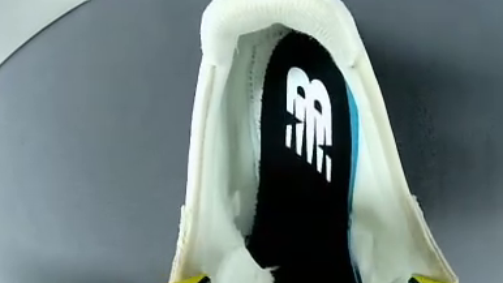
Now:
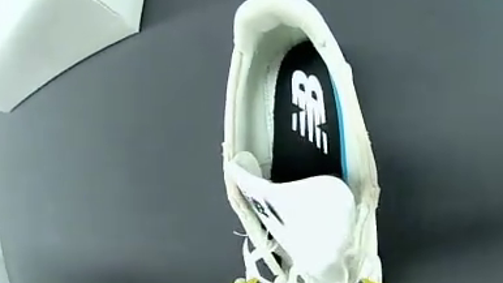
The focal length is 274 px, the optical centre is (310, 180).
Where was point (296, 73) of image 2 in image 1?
[294, 71]
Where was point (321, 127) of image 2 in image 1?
[324, 148]
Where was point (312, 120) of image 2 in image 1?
[312, 137]
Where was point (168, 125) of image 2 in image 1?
[131, 118]
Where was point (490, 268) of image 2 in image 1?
[480, 277]
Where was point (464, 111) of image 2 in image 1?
[483, 117]
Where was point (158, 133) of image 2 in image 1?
[120, 128]
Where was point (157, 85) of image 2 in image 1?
[114, 67]
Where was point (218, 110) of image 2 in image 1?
[189, 100]
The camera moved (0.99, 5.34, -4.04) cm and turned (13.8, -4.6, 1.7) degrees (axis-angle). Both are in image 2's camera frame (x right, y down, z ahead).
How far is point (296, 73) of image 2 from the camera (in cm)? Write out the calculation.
Match in image 1: (294, 71)
Lens distortion: too large to triangulate
Estimated depth: about 18.7 cm
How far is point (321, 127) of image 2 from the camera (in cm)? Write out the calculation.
Match in image 1: (324, 148)
Lens distortion: small
Corrected for the turn = (324, 148) rotated by (-13.8, 4.6, -1.7) degrees = (346, 214)
Parallax in y = 214 - 127 = 87 px
Pixels from centre = 214 - 180 = 34 px
Depth = (focal length * move down - pixels from centre * move ahead) / parallax = (274 * 5.34 - 34 * (-4.04)) / 87 = (1463.16 - (-137.36)) / 87 = 1600.52 / 87 = 18.4 cm
